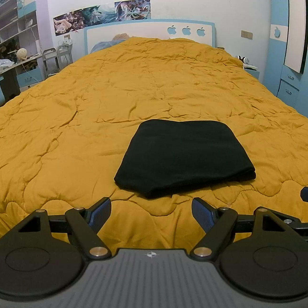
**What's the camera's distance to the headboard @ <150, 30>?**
Its depth is about 1684 millimetres.

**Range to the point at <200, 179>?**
It's 286 millimetres away.

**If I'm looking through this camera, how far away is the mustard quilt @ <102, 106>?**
It's about 625 millimetres away.

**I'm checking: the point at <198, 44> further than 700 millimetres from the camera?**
Yes.

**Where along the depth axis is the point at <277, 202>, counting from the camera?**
Depth: 250 millimetres.

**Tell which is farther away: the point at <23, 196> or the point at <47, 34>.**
It would be the point at <47, 34>.

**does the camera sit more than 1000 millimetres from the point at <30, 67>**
Yes.

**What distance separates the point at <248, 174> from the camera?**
Looks like 289 millimetres.

